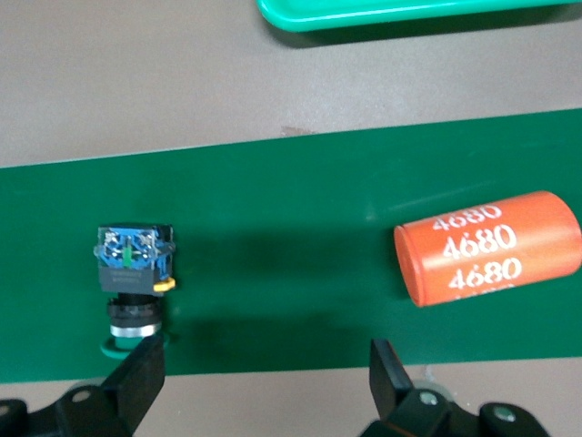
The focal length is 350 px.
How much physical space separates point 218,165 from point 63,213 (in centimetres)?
10.6

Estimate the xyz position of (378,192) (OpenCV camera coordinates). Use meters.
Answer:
(0.050, -0.016, 0.208)

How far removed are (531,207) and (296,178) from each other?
127 millimetres

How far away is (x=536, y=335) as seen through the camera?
0.214 m

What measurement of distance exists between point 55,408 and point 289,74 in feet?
0.809

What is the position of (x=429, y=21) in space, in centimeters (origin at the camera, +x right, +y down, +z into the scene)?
(10.1, -14.6, 25.7)

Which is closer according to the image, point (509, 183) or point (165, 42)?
point (509, 183)

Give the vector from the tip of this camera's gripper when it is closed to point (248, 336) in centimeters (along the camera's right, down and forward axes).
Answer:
(-1.8, 1.5, 6.1)

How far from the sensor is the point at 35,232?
0.737 feet

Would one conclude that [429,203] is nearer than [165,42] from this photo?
Yes

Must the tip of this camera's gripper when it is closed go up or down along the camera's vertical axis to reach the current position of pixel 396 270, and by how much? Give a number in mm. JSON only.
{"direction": "up", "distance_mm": 29}

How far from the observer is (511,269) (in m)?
0.179

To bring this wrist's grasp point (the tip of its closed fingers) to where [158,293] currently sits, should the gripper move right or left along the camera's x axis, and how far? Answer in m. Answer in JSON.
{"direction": "left", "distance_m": 0.068}

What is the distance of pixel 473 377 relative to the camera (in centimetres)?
29.5

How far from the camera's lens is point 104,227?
0.662 ft

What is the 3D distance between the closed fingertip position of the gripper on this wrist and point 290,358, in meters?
0.067

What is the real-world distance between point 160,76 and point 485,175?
0.246 m

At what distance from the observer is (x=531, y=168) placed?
0.201m

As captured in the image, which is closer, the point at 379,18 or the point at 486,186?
the point at 486,186

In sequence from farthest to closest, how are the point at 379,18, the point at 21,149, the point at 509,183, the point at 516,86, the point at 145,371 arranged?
1. the point at 21,149
2. the point at 516,86
3. the point at 379,18
4. the point at 509,183
5. the point at 145,371

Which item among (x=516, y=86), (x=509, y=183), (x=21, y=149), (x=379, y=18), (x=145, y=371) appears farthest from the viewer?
(x=21, y=149)

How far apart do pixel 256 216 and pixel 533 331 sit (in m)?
0.183

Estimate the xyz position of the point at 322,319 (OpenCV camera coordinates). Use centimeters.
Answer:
(1.8, 6.2, 22.0)

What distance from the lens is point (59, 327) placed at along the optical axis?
232 millimetres

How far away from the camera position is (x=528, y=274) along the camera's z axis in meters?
0.181

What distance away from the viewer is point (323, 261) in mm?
216

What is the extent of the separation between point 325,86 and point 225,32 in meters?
0.088
